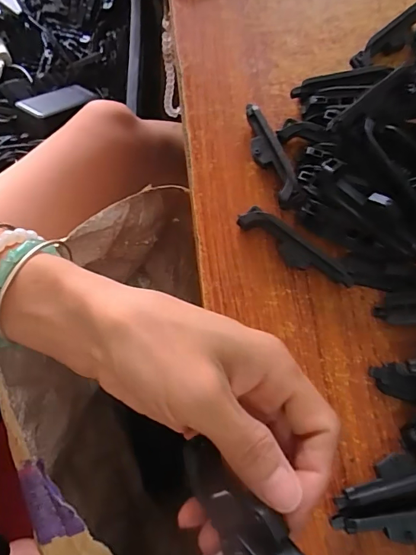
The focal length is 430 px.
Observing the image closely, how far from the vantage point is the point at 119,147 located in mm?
427

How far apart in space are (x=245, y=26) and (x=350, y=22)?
3.15 inches

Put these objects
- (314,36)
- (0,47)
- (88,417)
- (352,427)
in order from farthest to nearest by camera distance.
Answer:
(0,47)
(88,417)
(314,36)
(352,427)

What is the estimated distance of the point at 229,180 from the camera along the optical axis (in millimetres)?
286

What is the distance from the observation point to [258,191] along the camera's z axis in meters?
0.28

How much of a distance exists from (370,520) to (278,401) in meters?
0.09

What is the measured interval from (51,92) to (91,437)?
20.34 inches

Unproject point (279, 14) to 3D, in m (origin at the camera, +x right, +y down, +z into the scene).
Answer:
(0.054, -0.198, 0.327)

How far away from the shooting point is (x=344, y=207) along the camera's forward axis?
25.3 centimetres

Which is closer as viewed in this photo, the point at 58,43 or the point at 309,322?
the point at 309,322

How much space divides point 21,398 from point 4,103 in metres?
0.57

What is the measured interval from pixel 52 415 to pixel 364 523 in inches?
9.34

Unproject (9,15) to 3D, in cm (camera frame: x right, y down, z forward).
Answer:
(-34.3, -45.3, 75.1)

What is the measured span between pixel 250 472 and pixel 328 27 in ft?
1.03

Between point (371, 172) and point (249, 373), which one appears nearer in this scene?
point (249, 373)

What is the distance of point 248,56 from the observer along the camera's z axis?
0.31 meters

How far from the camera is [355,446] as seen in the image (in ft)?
0.77

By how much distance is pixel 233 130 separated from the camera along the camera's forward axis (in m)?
0.30

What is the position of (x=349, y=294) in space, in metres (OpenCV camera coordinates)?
(0.085, 0.011, 0.261)

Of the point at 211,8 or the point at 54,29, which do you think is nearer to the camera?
the point at 211,8

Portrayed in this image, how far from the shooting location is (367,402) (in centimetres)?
24.1

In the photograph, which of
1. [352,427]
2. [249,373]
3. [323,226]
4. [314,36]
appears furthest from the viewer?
[314,36]

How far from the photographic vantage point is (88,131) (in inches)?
16.39
